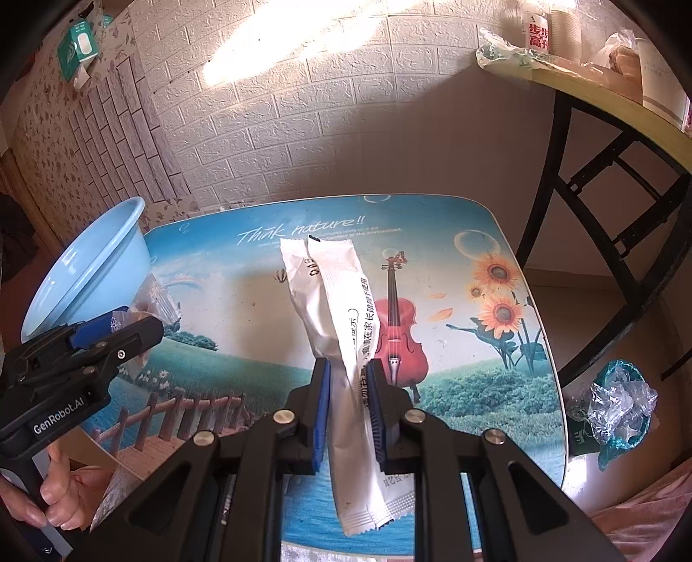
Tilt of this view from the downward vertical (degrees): 45
